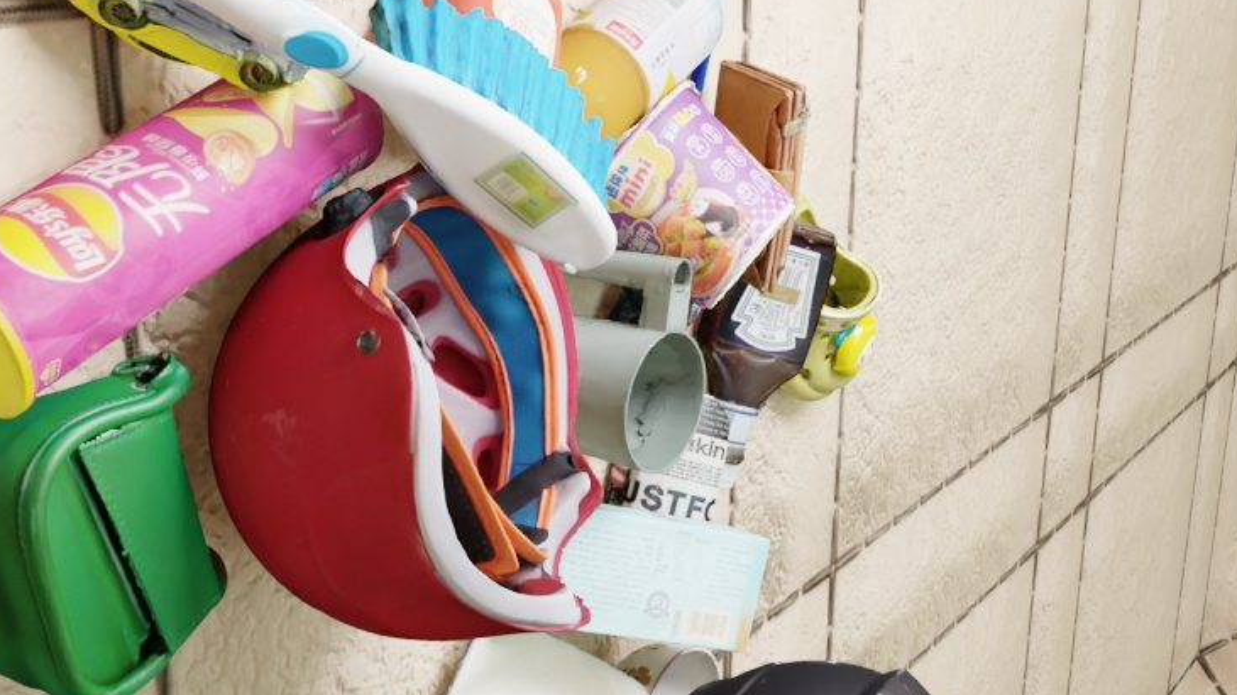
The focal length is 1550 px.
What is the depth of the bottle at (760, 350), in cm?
108.8
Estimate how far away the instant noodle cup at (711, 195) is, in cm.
91.6
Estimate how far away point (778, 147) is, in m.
0.975
